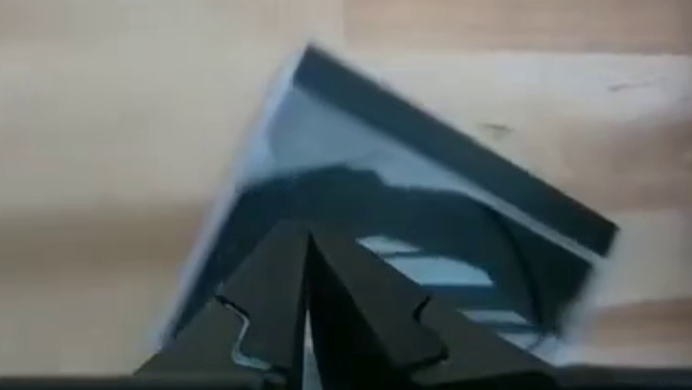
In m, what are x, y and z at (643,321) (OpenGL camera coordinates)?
(0.103, -0.044, -0.228)

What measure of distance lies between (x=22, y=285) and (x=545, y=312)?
0.165 metres

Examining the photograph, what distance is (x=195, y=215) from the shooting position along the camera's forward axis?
0.166 metres

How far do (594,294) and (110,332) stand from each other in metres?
0.161

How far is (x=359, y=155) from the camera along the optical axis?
184 millimetres

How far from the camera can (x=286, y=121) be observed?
17.5cm

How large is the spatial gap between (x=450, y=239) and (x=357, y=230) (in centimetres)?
3.2

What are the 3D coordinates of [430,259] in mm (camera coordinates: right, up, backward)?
(26, -20, -195)

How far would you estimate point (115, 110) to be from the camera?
156 millimetres

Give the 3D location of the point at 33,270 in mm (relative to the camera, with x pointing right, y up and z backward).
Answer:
(-84, -21, -151)

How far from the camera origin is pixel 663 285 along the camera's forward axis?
0.230m

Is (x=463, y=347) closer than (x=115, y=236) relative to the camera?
Yes

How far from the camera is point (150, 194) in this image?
16.1 centimetres

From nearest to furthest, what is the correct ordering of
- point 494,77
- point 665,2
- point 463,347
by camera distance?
1. point 463,347
2. point 494,77
3. point 665,2

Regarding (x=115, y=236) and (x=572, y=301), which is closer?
(x=115, y=236)

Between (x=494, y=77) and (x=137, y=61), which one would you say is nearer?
(x=137, y=61)

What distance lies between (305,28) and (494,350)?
0.131 m

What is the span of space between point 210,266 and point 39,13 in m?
0.085

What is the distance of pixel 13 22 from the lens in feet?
0.476

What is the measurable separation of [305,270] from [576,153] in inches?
6.09

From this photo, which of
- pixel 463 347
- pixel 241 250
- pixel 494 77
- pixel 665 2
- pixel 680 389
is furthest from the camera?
pixel 665 2

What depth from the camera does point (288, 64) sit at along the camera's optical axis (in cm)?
17.4

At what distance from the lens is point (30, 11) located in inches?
5.76
